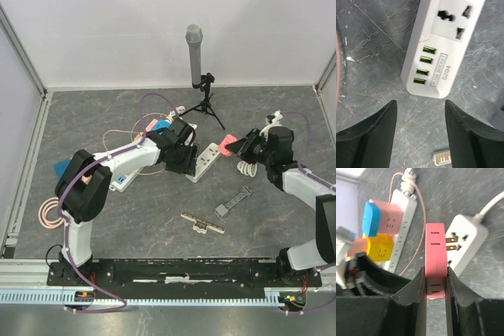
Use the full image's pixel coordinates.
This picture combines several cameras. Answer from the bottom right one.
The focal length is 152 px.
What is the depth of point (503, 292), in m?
0.210
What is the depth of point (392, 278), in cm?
28.4
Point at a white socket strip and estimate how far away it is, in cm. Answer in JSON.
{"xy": [465, 241], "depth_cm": 22.0}
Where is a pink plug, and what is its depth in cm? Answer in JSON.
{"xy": [435, 259], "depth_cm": 11.5}
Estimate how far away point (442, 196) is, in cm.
29.5
